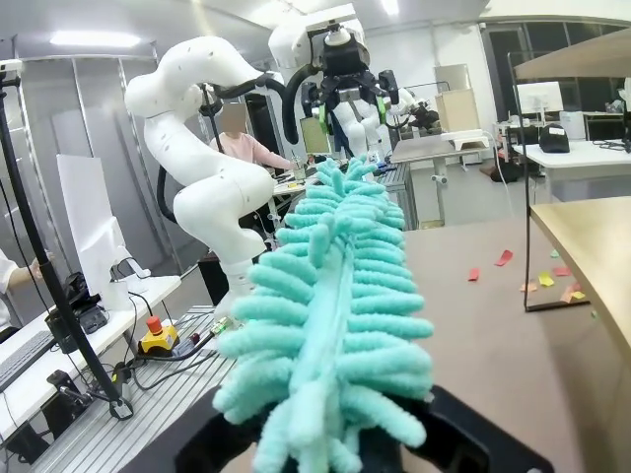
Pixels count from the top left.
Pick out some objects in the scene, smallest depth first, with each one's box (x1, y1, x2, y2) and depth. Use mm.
yellow paper scrap: [539, 271, 555, 287], 515 mm
white computer monitor: [57, 155, 151, 310], 873 mm
white computer monitor: [517, 82, 564, 115], 3736 mm

